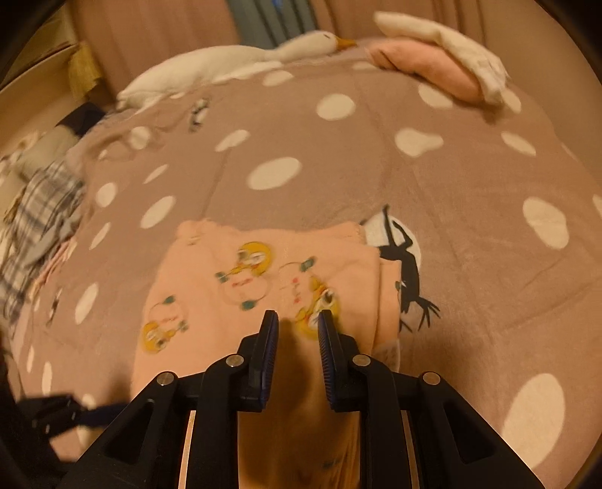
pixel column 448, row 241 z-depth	15.6 cm
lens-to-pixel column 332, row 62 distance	40.6 cm
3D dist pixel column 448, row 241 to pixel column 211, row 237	19.2 cm
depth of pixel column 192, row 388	6.6 cm
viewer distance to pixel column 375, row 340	11.7 cm
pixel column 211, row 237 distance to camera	18.1 cm
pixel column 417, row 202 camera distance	18.5 cm
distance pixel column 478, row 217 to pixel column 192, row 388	23.3 cm
